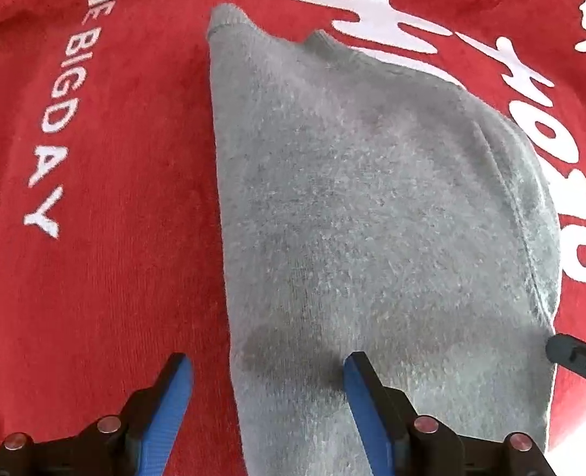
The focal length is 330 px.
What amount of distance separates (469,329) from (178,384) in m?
0.14

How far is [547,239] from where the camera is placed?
0.574 feet

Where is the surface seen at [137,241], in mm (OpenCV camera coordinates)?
(-85, 1, 171)

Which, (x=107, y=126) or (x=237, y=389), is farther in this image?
(x=107, y=126)

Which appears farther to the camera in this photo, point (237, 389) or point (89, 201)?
point (89, 201)

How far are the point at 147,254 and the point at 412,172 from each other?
5.64 inches

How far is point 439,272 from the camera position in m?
0.15

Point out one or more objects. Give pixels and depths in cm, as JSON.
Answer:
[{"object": "grey garment", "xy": [379, 249], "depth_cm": 13.8}, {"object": "red cloth", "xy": [48, 283], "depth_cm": 16.0}]

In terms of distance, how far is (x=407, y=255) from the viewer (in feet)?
0.47

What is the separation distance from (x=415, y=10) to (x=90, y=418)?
0.45 meters

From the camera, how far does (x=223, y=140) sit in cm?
14.5

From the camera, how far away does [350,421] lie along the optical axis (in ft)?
0.41

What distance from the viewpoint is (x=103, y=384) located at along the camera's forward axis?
0.496 ft

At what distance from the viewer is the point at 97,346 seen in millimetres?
155

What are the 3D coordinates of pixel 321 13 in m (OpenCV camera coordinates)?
(0.029, -0.200, 0.248)

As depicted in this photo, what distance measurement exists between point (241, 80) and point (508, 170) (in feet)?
0.53

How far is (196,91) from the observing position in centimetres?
20.0

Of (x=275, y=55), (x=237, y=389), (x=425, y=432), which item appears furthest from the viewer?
(x=275, y=55)
